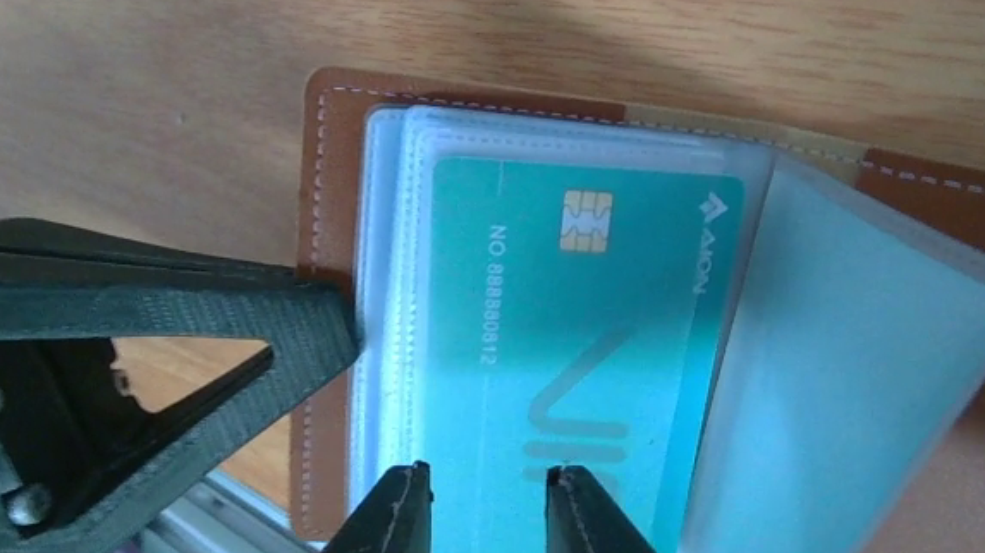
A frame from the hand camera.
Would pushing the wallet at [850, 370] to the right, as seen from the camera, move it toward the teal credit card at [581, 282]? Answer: no
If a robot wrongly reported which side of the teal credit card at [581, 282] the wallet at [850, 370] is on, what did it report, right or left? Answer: left
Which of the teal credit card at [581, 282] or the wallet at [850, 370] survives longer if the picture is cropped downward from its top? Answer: the wallet
